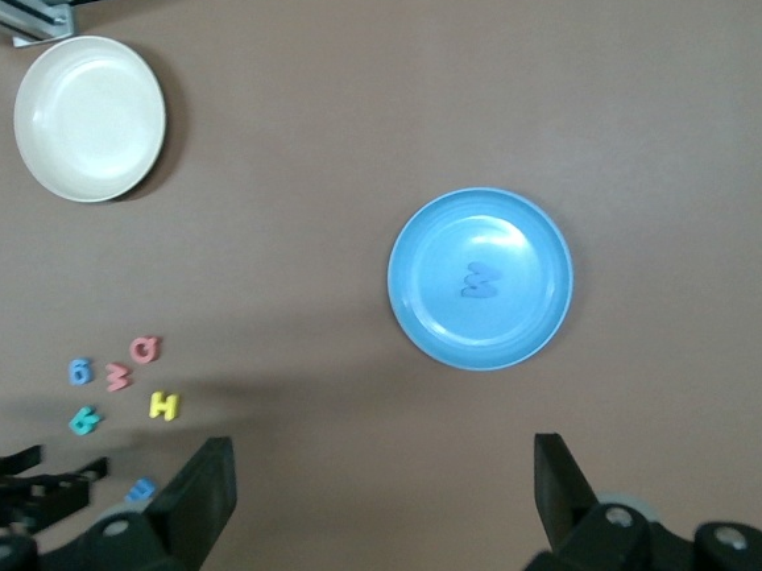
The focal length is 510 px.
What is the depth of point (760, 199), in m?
0.53
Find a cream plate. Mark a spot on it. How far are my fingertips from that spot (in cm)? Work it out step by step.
Where the fingertips would meet: at (385, 442), depth ~ 16.4 cm
Cream plate: at (90, 119), depth ~ 62.9 cm
Forward = object depth - fingertip depth = 62.9 - 16.4 = 46.5 cm
Right of the fingertips ~ -39.9 cm
Down from the fingertips ~ -23.1 cm
Straight-line distance = sqrt(forward**2 + right**2 + down**2) = sqrt(46.5**2 + (-39.9)**2 + (-23.1)**2) = 65.5 cm
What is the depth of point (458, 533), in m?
0.59
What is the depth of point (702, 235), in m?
0.54
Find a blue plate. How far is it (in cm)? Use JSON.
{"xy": [522, 321], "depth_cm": 56.0}
